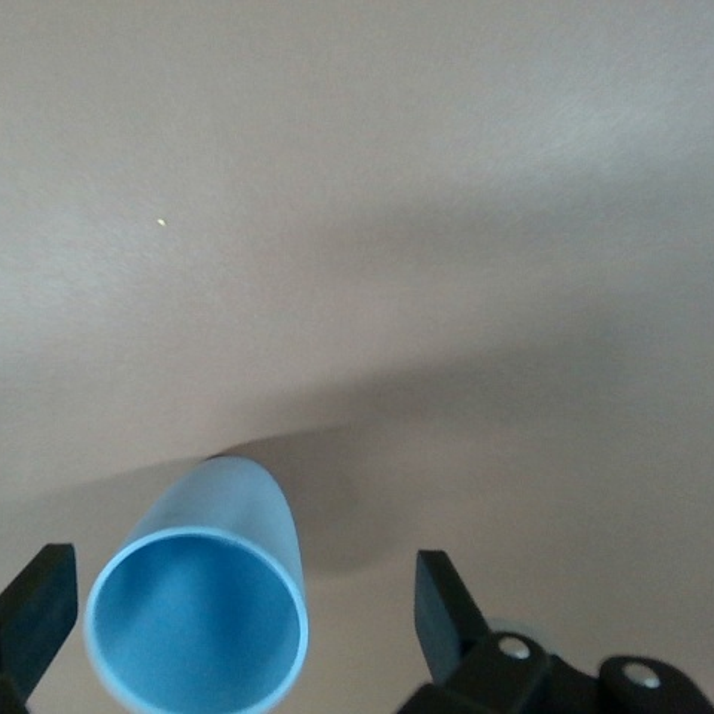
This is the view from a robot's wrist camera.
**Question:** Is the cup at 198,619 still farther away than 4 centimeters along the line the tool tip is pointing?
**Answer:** yes

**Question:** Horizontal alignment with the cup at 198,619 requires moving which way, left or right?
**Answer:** From what I can see, left.

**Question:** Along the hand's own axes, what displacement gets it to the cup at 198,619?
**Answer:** Move the gripper 2.8 centimeters to the left, 6.2 centimeters down and 9.0 centimeters forward.

